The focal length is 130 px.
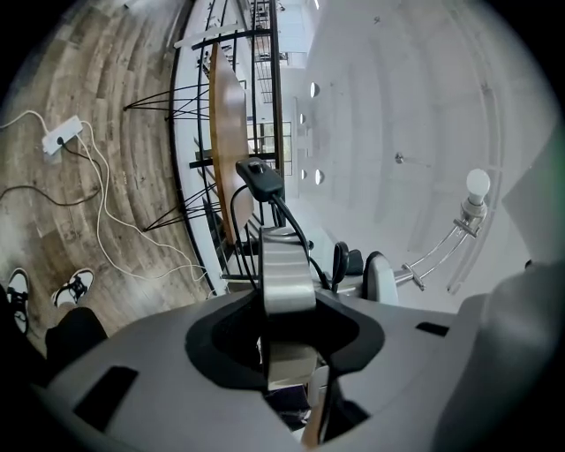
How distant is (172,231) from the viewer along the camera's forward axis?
1.02 meters

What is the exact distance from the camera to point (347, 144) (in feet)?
13.41

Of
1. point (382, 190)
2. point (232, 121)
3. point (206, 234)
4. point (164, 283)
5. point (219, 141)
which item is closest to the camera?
point (219, 141)

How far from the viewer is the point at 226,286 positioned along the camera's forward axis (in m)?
1.88

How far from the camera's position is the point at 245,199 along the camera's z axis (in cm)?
89.5

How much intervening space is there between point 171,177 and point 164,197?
0.20 meters

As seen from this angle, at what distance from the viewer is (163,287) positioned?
0.85 metres

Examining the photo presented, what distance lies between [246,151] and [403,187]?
3.38 m

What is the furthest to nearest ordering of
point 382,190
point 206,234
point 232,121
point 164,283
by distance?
point 382,190 → point 206,234 → point 164,283 → point 232,121

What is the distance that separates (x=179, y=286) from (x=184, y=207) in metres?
0.77

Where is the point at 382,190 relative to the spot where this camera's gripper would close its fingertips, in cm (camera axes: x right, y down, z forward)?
(268.2, -102.7, 292.0)

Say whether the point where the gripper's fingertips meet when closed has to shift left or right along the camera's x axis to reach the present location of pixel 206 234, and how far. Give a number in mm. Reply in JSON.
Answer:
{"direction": "left", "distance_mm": 937}

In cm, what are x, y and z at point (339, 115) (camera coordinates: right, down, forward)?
(221.3, -433.2, 406.4)

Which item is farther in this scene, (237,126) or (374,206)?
(374,206)

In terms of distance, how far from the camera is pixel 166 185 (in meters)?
0.92

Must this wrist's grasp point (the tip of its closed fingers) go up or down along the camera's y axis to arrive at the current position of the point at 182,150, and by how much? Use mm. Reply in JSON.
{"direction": "up", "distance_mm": 772}

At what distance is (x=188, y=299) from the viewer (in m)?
1.13

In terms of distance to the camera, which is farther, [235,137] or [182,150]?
[182,150]

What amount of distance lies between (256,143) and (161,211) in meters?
1.01

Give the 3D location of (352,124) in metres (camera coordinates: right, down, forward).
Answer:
(2.379, -3.478, 3.558)

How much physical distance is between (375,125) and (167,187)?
15.368 feet

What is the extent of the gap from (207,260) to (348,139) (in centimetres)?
540.1

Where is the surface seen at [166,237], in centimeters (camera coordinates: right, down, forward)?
(-100.4, 10.0, 94.1)

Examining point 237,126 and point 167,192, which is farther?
point 167,192

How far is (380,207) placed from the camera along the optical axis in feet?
10.53

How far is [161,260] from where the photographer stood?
0.87 meters

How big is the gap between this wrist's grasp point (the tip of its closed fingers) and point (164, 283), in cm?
133.3
